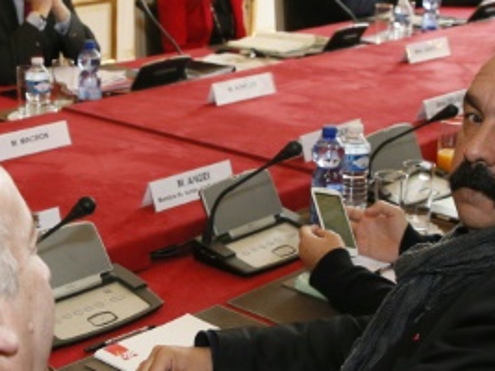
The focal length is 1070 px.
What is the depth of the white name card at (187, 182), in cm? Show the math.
Opposite edges: (142, 200), (233, 172)
Real span ≈ 19.1 cm
Span in the image = √((233 - 142)² + (200 - 172)²) = 95 px
Distance = focal length × real span / span in the image = 1070 × 19.1 / 95 = 215.1 cm
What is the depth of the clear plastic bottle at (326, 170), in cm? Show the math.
Opposite edges: (326, 125), (321, 227)
Real span ≈ 22.9 cm
Span in the image = √((326 - 321)² + (227 - 125)²) = 102 px
Distance = focal length × real span / span in the image = 1070 × 22.9 / 102 = 240.2 cm
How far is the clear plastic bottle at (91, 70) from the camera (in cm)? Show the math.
Opposite edges: (89, 39), (89, 100)
Real span ≈ 18.8 cm
Span in the image = 100 - 39 = 61 px
Distance = focal length × real span / span in the image = 1070 × 18.8 / 61 = 329.8 cm
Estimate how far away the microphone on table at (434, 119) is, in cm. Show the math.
Opposite edges: (369, 163), (456, 104)
Real span ≈ 24.9 cm
Span in the image = √((456 - 369)² + (163 - 104)²) = 105 px
Distance = focal length × real span / span in the image = 1070 × 24.9 / 105 = 253.7 cm
